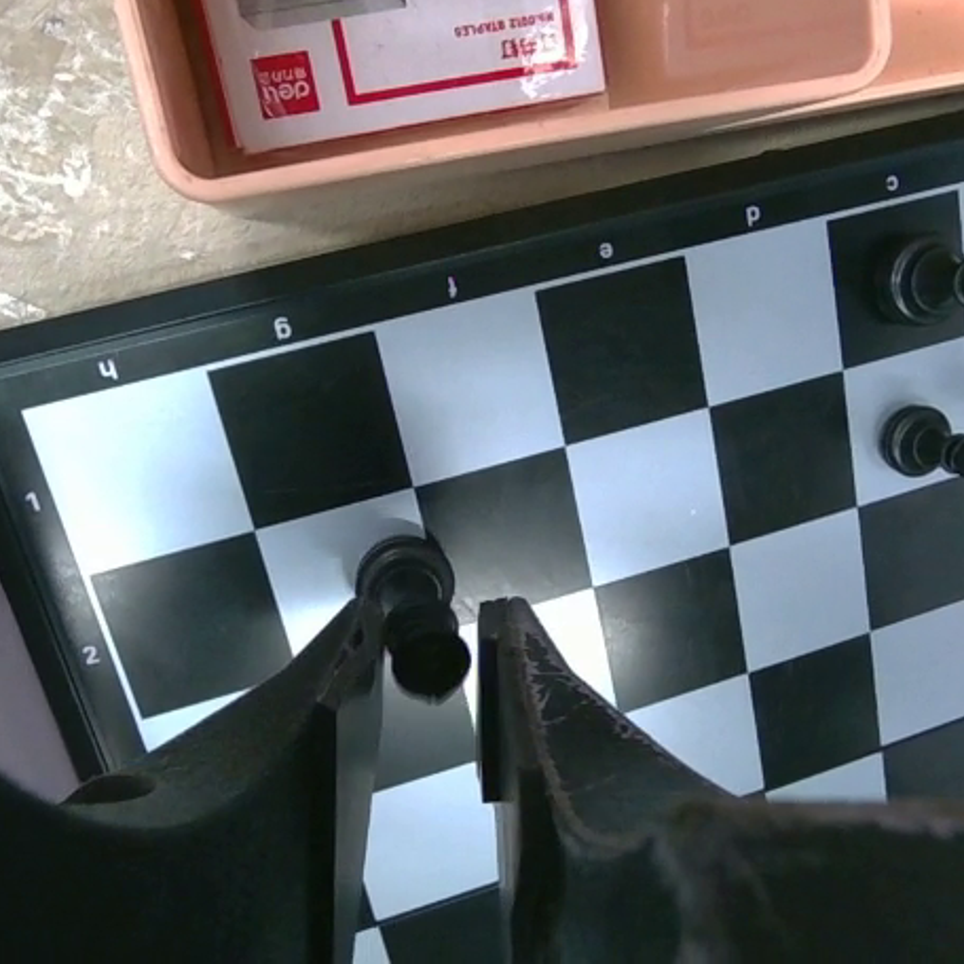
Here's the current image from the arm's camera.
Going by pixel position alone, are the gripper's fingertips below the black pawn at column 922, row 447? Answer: Yes.
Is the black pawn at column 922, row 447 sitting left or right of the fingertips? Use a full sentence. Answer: The black pawn at column 922, row 447 lies to the gripper's right.
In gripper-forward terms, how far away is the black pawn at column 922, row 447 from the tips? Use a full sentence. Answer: For the fingertips to be even with the black pawn at column 922, row 447, the arm must advance 52 millimeters.
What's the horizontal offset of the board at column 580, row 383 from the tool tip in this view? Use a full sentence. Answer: Taken left-right from the claw, the board at column 580, row 383 is located 25 millimeters to the right.
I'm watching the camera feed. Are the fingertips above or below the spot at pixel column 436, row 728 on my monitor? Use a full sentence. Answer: In the frame, the fingertips are above the spot at pixel column 436, row 728.
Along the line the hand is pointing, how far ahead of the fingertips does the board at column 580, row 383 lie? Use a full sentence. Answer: The board at column 580, row 383 lies ahead of the gripper tips, along the gripper axis, by 52 millimeters.
